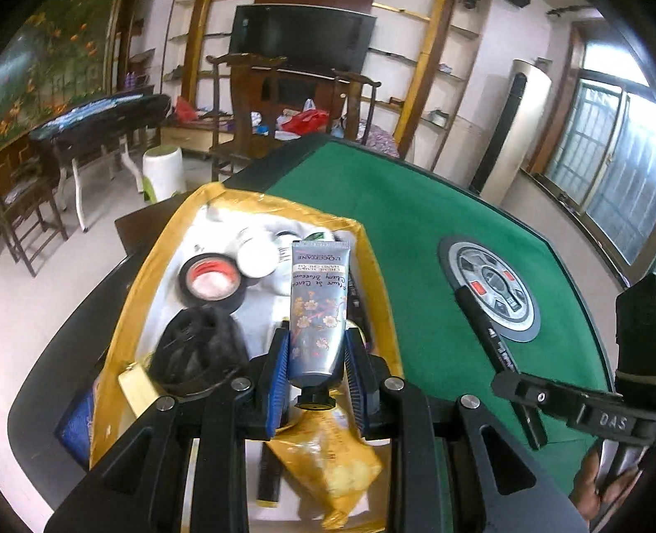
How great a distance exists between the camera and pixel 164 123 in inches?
73.86

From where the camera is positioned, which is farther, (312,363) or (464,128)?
(464,128)

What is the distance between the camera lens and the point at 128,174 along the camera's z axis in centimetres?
160.6

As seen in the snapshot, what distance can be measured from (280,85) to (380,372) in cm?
249.0

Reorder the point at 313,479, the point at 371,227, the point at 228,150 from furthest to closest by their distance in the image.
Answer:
1. the point at 228,150
2. the point at 371,227
3. the point at 313,479

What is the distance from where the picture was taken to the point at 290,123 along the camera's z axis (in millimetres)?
1825

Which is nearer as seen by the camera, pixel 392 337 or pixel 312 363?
pixel 312 363

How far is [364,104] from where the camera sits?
1.910 meters

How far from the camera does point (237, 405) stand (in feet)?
0.222

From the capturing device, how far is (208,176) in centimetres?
182.5

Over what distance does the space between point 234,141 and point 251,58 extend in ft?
1.393

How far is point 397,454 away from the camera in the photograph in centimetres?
5.1

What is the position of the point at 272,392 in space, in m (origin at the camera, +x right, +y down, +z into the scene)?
(-0.018, 0.042, 0.077)

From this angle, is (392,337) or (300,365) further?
(392,337)

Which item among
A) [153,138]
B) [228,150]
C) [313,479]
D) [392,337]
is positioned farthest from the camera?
[153,138]

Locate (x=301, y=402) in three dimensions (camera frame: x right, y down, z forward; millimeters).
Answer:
(-11, 60, 102)

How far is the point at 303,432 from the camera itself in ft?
0.381

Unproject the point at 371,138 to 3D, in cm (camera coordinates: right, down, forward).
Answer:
(34.4, -97.5, 176.7)

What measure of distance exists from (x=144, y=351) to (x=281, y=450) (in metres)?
0.115

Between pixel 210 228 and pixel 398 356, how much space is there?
210 mm

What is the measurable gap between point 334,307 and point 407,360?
145mm

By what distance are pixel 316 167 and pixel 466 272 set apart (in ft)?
1.122

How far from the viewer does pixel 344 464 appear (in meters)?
0.108
